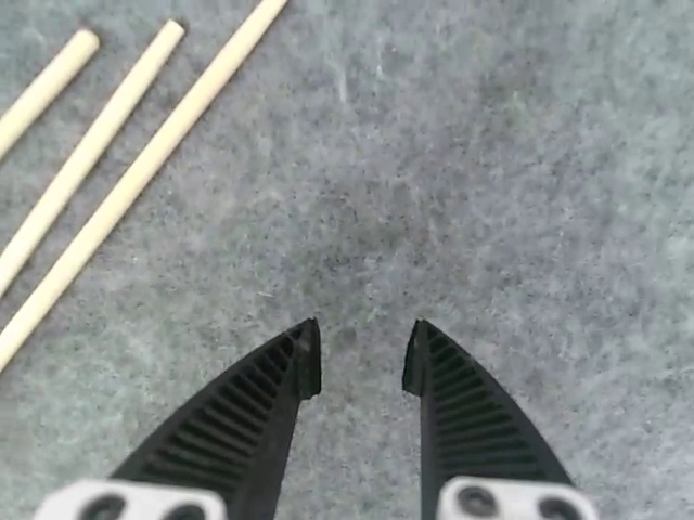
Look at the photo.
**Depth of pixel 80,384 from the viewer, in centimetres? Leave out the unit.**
13.7

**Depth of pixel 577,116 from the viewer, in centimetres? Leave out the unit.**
13.5

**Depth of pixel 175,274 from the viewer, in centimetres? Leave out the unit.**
13.5

